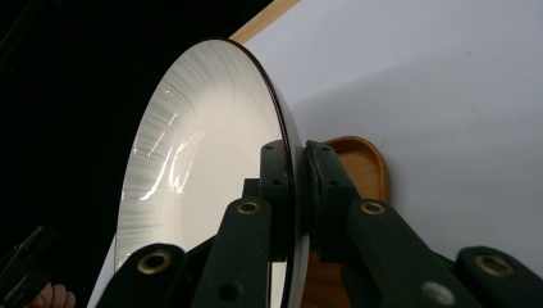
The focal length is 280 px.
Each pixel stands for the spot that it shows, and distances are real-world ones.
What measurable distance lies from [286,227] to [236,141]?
0.092 metres

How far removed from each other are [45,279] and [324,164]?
0.395 metres

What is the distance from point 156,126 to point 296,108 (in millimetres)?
140

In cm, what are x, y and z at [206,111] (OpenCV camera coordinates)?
(-4.1, -2.7, 17.8)

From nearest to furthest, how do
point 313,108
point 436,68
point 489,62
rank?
point 489,62 < point 436,68 < point 313,108

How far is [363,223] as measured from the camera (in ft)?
0.209

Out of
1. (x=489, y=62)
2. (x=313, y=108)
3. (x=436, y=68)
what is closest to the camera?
(x=489, y=62)

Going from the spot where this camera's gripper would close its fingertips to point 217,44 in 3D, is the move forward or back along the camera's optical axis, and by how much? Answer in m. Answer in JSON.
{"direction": "forward", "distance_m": 0.045}

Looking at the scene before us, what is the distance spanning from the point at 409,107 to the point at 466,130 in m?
0.041

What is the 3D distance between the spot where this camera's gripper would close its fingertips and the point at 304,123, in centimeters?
16.1

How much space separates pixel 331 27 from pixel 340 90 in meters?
0.090

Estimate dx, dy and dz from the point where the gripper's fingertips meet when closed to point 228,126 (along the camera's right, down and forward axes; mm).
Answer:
(-34, -23, 54)

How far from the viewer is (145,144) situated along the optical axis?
202 mm

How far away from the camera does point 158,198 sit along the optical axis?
19.3 cm

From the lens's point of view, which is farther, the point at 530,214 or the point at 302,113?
the point at 302,113

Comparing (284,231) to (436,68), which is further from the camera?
(436,68)

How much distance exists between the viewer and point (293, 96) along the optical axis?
29.6cm

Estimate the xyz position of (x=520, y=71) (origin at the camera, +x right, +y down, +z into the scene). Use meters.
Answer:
(0.137, -0.045, 0.152)

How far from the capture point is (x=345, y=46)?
26.6 centimetres

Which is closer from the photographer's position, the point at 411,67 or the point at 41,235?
the point at 411,67

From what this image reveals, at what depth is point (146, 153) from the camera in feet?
0.659

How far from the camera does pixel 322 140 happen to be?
24.1cm

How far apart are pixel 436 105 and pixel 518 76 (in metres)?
0.041

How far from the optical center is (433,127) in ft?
0.572

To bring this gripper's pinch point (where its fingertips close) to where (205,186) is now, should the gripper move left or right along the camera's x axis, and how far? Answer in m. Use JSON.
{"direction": "left", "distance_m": 0.050}

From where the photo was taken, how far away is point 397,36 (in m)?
0.224

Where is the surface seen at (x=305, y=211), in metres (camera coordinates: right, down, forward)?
(0.011, 0.018, 0.087)
